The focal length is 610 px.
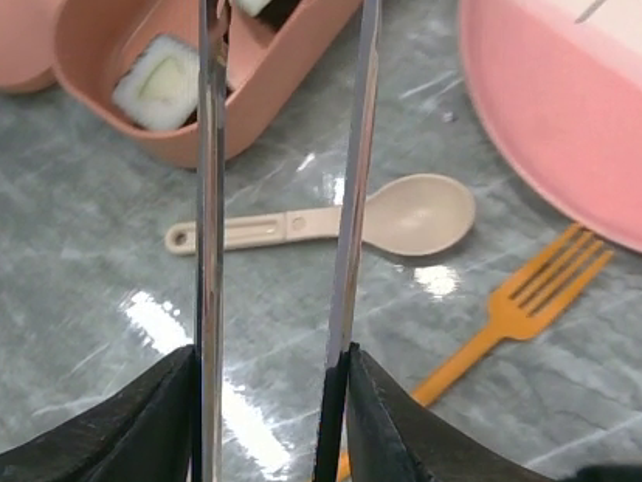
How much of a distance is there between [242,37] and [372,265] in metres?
0.127

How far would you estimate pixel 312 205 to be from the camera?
27.0 centimetres

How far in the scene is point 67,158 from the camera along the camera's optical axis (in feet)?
0.994

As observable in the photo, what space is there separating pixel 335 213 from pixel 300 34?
73 millimetres

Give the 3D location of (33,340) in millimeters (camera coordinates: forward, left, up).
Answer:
(280, 137, -47)

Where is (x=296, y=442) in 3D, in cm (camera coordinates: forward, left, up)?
(24.3, 1.0, -8.2)

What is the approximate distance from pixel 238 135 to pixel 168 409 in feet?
0.546

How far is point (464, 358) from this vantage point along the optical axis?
23.4cm

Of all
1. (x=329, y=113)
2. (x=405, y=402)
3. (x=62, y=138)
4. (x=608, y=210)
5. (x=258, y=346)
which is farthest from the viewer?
(x=62, y=138)

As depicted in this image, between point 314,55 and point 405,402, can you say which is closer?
point 405,402

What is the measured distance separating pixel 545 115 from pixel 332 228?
9.6cm

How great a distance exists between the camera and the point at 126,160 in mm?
295

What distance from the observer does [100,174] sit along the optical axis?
0.972 feet

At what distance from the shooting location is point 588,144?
245 millimetres

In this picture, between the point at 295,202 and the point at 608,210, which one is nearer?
the point at 608,210

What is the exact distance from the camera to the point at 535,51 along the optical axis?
0.260 m

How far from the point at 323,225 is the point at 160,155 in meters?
0.079

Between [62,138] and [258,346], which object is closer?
[258,346]

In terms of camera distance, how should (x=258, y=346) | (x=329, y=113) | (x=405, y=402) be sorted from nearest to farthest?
(x=405, y=402)
(x=258, y=346)
(x=329, y=113)

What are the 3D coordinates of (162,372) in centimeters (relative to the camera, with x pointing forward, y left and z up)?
(12.3, 3.3, -2.7)

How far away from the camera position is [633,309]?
23.3 centimetres

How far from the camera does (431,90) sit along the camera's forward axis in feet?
0.895

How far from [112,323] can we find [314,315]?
3.73 inches
